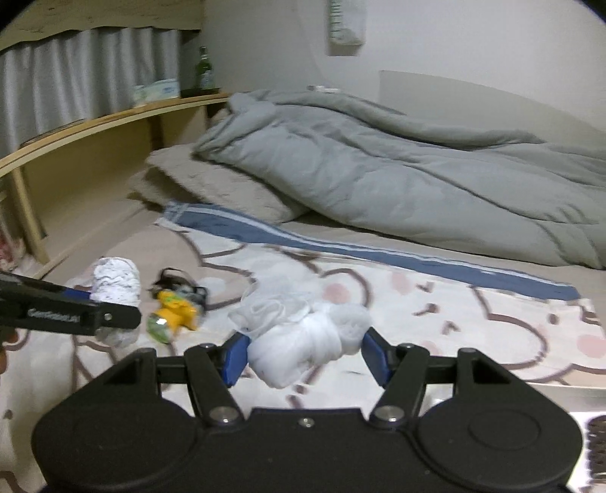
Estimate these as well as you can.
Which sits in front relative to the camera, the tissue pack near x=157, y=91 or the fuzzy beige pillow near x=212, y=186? The fuzzy beige pillow
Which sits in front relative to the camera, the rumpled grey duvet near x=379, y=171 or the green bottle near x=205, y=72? The rumpled grey duvet
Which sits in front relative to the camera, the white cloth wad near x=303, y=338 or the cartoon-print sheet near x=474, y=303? The white cloth wad
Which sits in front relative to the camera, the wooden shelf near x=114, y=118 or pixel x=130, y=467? Pixel x=130, y=467
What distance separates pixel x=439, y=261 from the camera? About 50.5 centimeters
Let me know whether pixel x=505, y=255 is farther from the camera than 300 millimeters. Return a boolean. True
